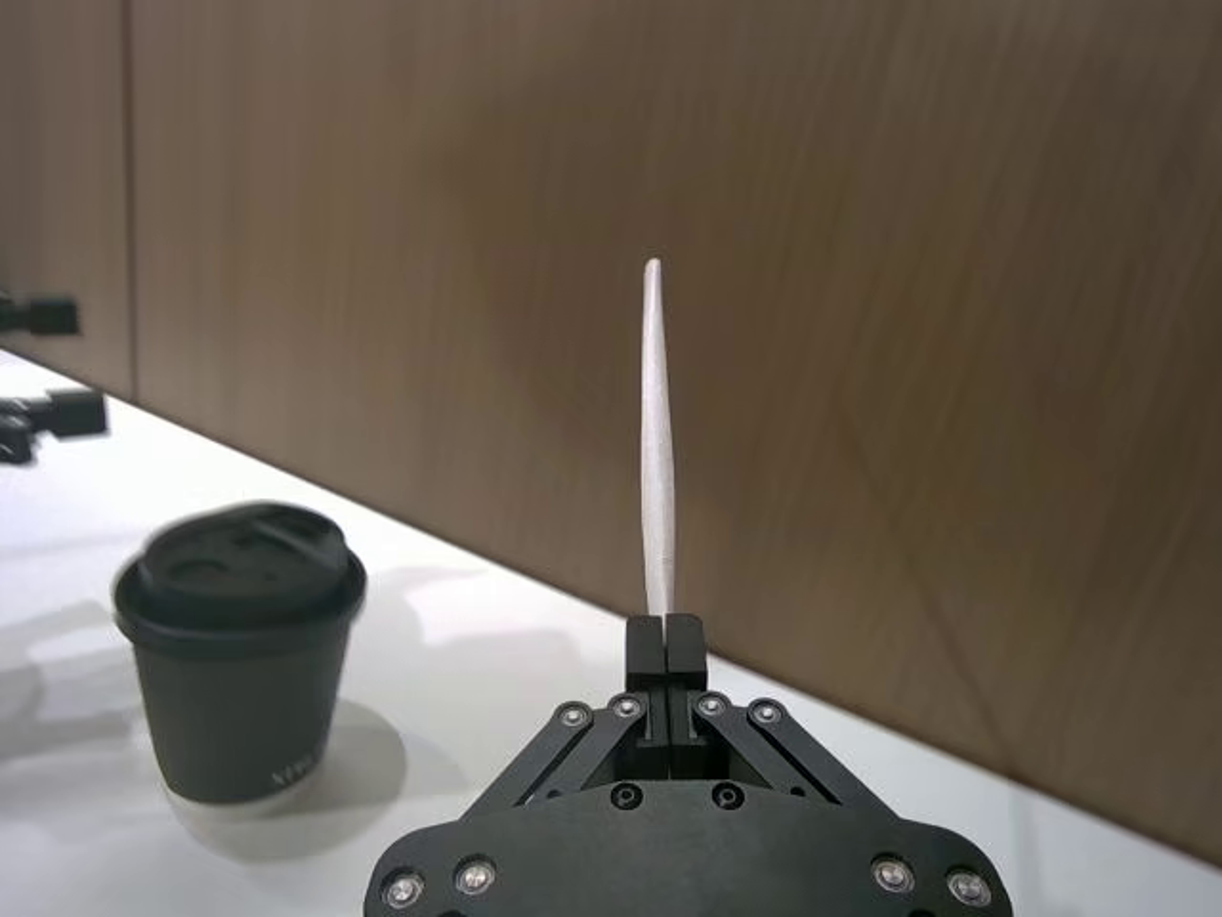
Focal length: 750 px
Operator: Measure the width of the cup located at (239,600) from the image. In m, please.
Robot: Around 0.075 m across.
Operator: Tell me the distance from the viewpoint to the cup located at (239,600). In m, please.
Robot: I'd say 0.257 m.
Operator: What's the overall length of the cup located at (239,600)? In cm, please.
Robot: It comes to about 11.5 cm.
